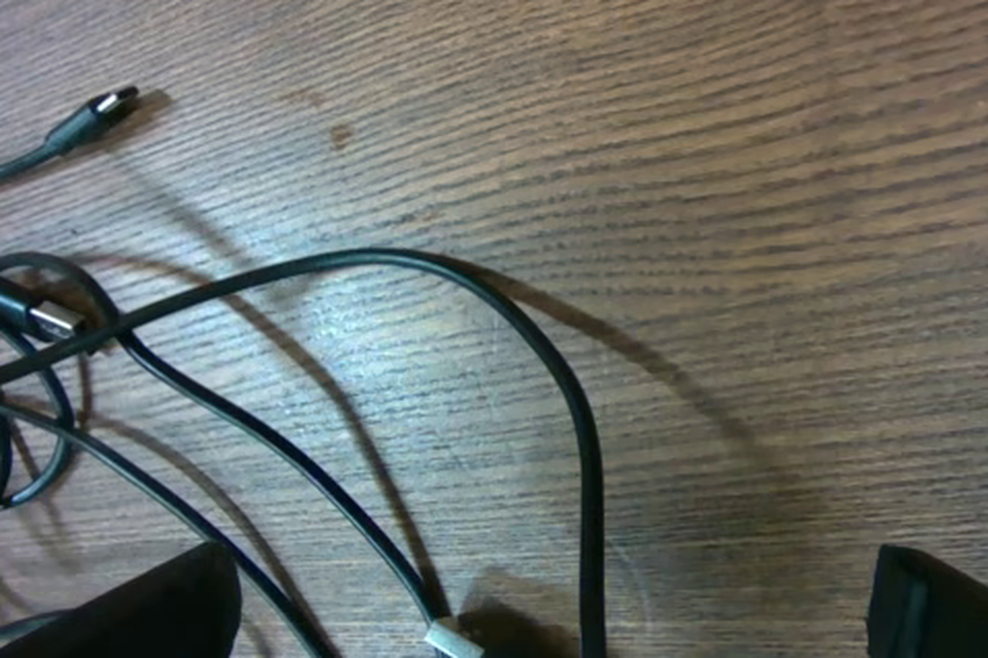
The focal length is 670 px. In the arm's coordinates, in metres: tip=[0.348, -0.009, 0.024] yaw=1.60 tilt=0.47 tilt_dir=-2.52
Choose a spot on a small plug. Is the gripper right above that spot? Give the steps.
Small plug: at (110, 108)
Spot straight below the gripper: (615, 508)
Gap right in the picture ≈ -0.121 m
Gap up in the picture ≈ 0.086 m
Picture right, in the arm's axes = (cos(yaw), sin(yaw)) = (cos(1.60), sin(1.60)) = (-0.029, 1.000)
Picture up, in the arm's axes = (-sin(yaw), cos(yaw)) = (-1.000, -0.029)
Move = gap right * picture right + gap up * picture up = -0.121 * (-0.029, 1.000) + 0.086 * (-1.000, -0.029) = (-0.082, -0.123) m
New position = tip + move = (0.348, -0.009) + (-0.082, -0.123) = (0.266, -0.132) m
Length of the move = sqrt((-0.082)^2 + (-0.123)^2) = 0.148 m
Lined up (within 0.02 m)? 0.148 >= 0.02, so no
